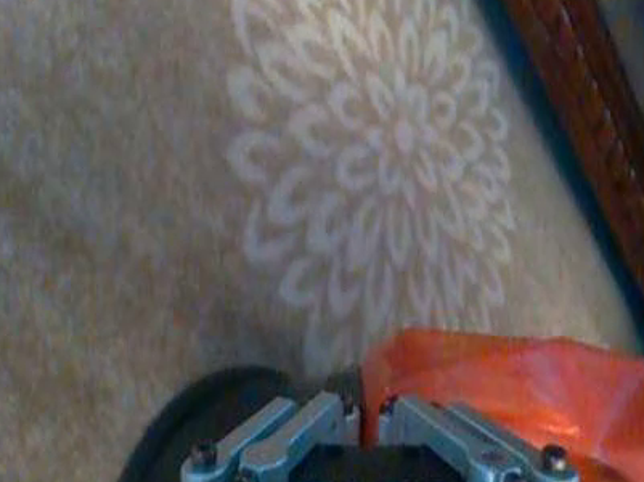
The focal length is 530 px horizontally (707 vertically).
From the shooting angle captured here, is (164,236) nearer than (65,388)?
No

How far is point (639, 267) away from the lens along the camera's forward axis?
2.371ft

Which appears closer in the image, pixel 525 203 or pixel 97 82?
pixel 97 82

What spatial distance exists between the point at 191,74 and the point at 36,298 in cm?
16.6

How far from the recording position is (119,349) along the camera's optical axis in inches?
14.07

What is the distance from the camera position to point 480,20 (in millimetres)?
677

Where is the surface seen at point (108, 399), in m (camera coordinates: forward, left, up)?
(0.351, 0.142, -0.079)

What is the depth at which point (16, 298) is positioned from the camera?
320 millimetres

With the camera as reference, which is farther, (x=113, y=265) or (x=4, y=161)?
(x=113, y=265)

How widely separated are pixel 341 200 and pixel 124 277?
21.1 centimetres

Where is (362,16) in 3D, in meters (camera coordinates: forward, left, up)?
(0.529, -0.042, 0.174)

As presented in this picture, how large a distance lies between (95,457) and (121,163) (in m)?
0.149

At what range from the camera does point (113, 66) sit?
1.205ft

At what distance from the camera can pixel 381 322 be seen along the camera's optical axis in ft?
1.706

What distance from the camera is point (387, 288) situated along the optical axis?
0.529 meters

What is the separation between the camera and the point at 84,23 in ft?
1.171

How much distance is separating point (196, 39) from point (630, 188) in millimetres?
562
